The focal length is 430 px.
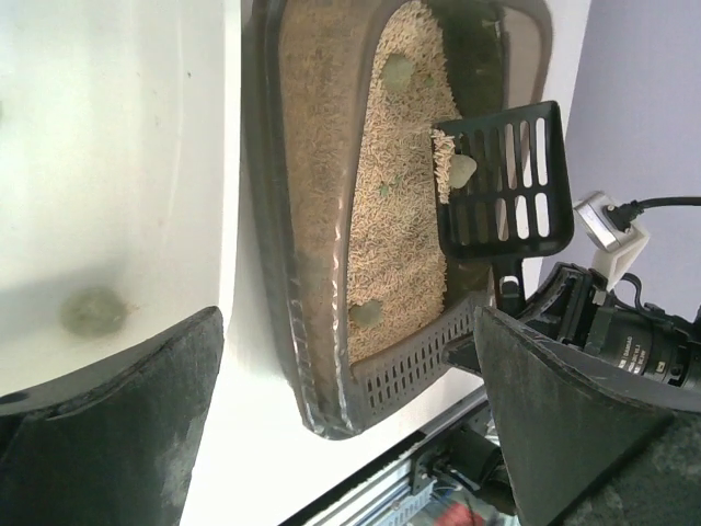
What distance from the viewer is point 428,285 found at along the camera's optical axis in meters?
0.45

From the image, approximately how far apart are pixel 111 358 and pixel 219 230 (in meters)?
0.12

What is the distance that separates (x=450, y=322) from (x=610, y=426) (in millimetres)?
344

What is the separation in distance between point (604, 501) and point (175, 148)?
23.3 centimetres

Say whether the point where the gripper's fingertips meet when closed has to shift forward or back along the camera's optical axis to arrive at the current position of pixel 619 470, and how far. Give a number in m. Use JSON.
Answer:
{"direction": "back", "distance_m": 0.081}

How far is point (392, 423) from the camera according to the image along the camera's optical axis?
1.685 feet

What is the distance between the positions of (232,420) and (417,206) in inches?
9.93

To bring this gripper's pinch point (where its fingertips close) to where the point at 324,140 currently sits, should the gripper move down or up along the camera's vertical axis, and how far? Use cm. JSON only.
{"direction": "up", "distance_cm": 8.4}

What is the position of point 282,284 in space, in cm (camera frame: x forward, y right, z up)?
(27.5, -4.6, -1.3)

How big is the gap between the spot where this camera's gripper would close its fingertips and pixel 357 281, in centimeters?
22.2

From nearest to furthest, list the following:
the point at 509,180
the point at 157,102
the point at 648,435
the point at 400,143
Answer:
the point at 648,435 → the point at 157,102 → the point at 509,180 → the point at 400,143

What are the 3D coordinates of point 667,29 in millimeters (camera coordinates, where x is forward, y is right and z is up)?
(612, 454, 340)

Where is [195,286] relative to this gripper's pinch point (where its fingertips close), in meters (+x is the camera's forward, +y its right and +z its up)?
(0.076, -0.082, 0.006)

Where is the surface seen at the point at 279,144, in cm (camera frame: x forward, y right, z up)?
(23.8, -4.1, 6.7)

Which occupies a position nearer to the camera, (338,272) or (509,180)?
(338,272)

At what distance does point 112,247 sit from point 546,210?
0.971 feet

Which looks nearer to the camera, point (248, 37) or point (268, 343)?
point (248, 37)

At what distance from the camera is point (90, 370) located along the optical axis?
92 mm

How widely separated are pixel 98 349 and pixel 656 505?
26.4 centimetres

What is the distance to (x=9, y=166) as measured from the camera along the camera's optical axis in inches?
8.06

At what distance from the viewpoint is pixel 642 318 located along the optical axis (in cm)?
29.7

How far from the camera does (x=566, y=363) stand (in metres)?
0.09

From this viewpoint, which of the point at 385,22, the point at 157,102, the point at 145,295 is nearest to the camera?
the point at 385,22

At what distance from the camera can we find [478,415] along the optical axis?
25.85 inches

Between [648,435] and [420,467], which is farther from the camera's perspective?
[420,467]

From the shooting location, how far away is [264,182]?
248mm

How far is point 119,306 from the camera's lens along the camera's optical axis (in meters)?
0.25
